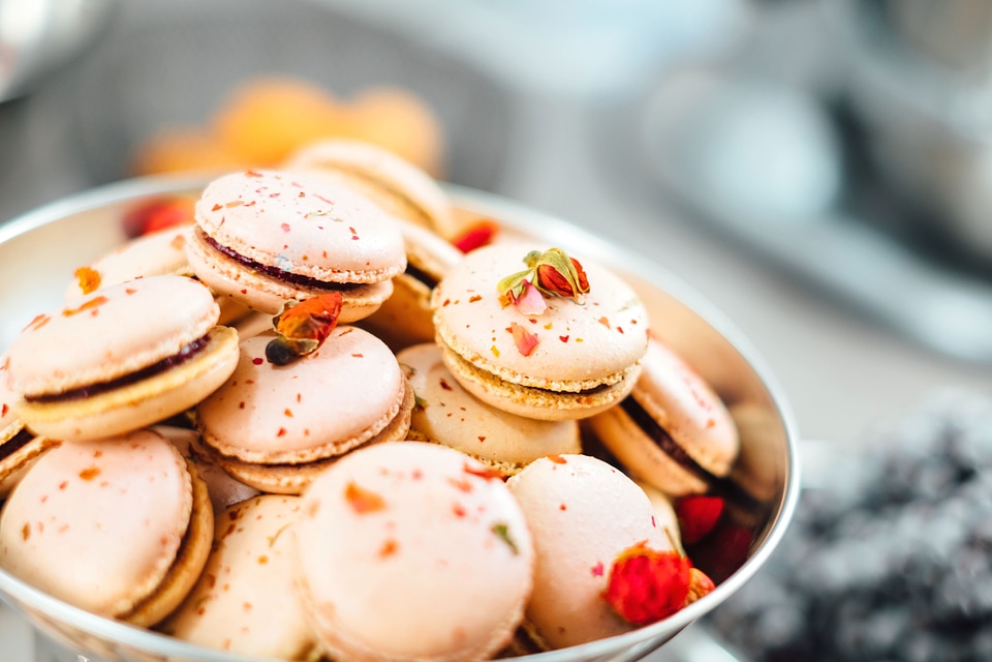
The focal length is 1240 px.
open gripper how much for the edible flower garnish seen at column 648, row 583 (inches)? around 0.8 inches
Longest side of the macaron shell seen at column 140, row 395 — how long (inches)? around 1.6 inches
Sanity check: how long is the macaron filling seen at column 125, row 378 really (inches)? around 1.4 inches
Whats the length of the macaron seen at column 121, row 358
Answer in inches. around 1.7 inches
